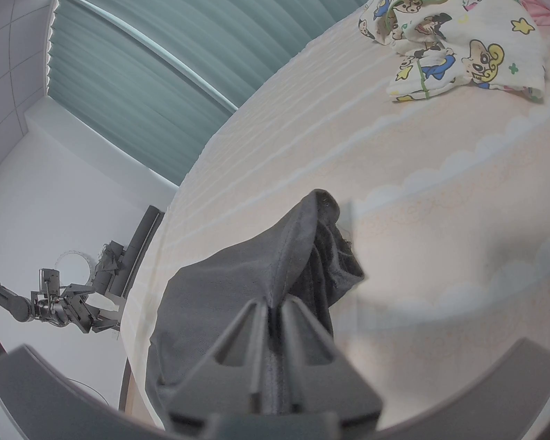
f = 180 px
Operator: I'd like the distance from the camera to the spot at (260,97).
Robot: 70.1 centimeters
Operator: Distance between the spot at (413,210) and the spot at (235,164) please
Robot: 38.5 centimeters
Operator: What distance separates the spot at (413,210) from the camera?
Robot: 9.8 centimeters
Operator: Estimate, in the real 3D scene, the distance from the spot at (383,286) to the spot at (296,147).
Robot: 20.6 centimeters
